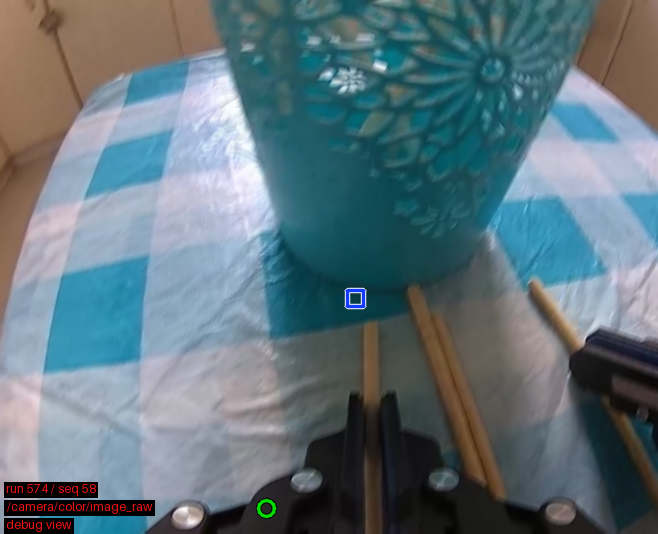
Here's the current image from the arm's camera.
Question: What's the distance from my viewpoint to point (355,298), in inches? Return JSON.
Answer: {"value_in": 6.1}

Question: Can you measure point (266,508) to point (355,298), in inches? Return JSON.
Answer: {"value_in": 3.9}

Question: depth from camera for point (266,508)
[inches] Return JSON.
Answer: {"value_in": 2.6}

